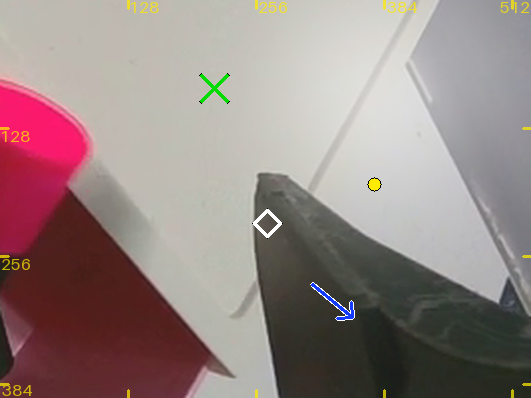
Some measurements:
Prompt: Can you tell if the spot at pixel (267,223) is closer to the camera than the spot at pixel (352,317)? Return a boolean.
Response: false

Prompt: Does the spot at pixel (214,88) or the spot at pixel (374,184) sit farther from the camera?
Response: the spot at pixel (374,184)

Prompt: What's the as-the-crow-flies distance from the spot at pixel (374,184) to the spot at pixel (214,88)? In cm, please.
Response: 38.4 centimetres

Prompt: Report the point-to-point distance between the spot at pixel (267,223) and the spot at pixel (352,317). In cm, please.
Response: 4.9 centimetres

